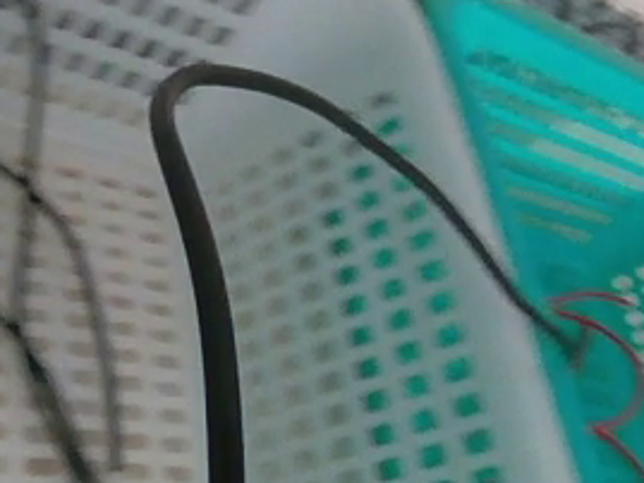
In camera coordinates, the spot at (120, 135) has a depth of 33.1 cm.
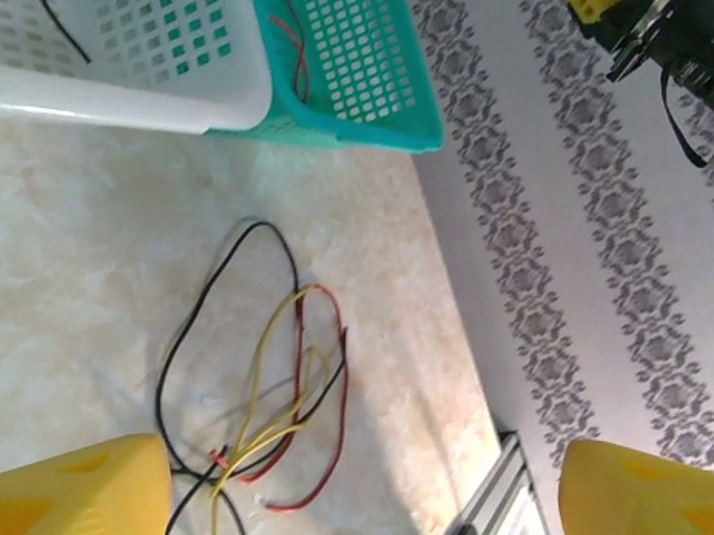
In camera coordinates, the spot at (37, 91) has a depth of 21.1 cm.
